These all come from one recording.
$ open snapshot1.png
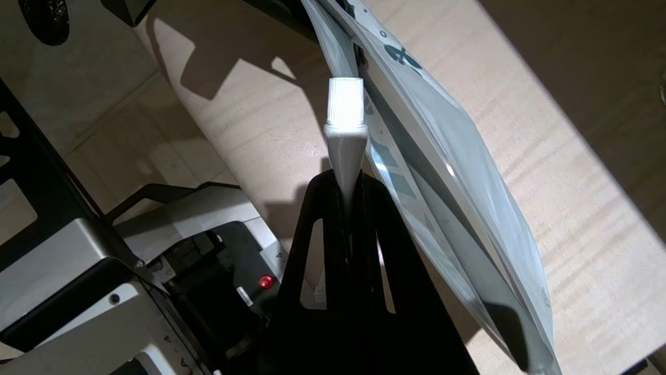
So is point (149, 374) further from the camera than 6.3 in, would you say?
yes

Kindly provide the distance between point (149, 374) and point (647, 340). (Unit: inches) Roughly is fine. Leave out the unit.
16

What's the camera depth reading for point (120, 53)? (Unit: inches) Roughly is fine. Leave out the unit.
43

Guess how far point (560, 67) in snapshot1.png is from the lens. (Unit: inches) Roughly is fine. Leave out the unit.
12

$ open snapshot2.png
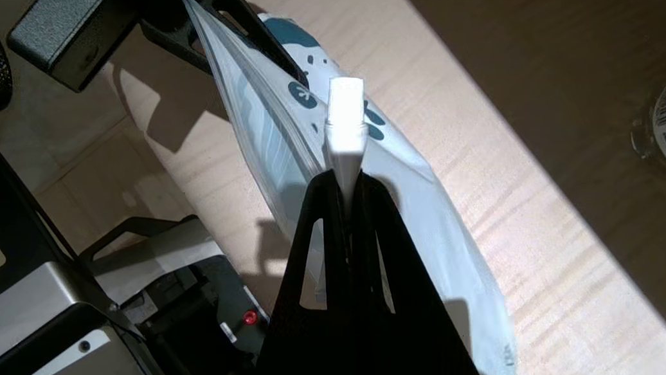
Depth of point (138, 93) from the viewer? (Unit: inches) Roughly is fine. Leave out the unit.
11

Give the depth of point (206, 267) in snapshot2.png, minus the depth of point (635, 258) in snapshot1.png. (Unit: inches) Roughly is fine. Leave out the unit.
20

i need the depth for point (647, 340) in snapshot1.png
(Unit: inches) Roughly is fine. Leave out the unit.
11

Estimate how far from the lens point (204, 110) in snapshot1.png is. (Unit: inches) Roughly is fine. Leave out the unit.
12

